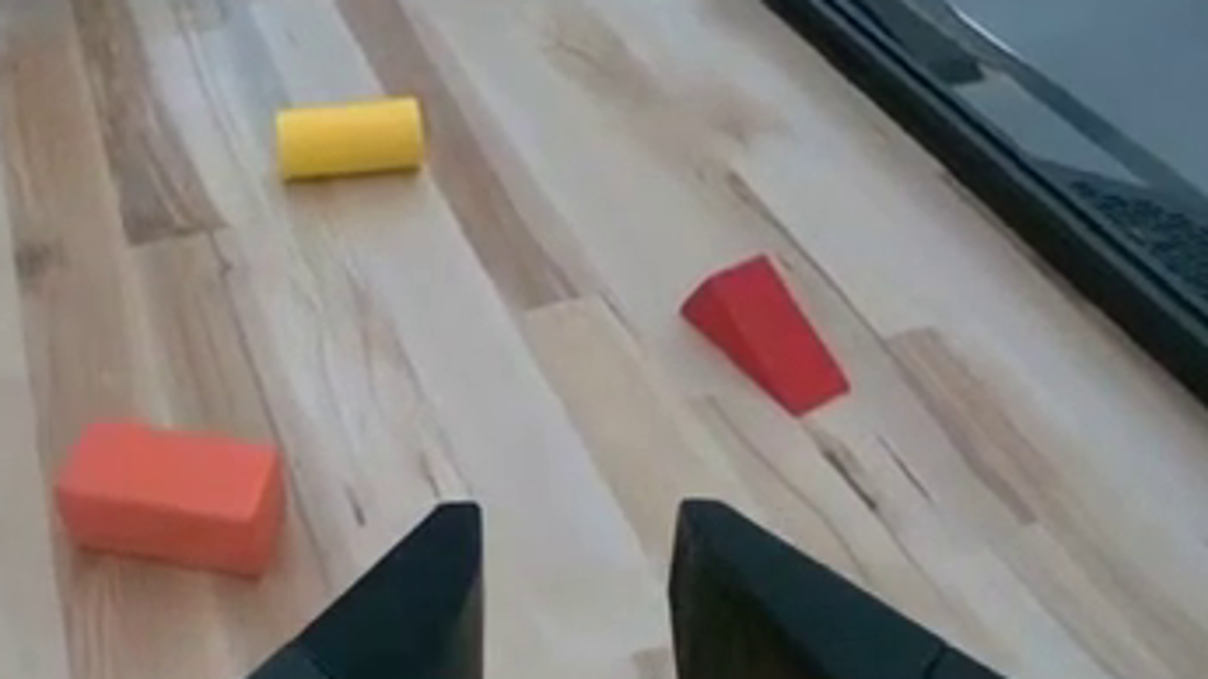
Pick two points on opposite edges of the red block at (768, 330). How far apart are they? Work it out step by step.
Actual size ~ 6.2 cm
Edge pixels: (715, 277), (836, 398)
Size in pixels = sqrt((836 - 715)**2 + (398 - 277)**2) = 171 px
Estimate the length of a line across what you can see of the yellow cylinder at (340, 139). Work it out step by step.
Actual size ~ 6.2 cm
Edge pixels: (277, 146), (423, 131)
Size in pixels = sqrt((423 - 277)**2 + (146 - 131)**2) = 147 px
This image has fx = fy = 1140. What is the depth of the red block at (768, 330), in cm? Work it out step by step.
Distance from the camera = focal length * actual size / size in pixels = 1140 * 6.2 / 171 = 41.3 cm
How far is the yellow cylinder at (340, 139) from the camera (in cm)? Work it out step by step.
Distance from the camera = focal length * actual size / size in pixels = 1140 * 6.2 / 147 = 48.1 cm
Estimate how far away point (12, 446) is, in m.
0.381
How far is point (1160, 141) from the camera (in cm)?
221.0
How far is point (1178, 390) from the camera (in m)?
0.422
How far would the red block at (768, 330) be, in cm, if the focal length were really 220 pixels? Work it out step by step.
Distance from the camera = focal length * actual size / size in pixels = 220 * 6.2 / 171 = 8.0 cm
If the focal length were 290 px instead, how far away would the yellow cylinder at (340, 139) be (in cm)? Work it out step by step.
Distance from the camera = focal length * actual size / size in pixels = 290 * 6.2 / 147 = 12.2 cm
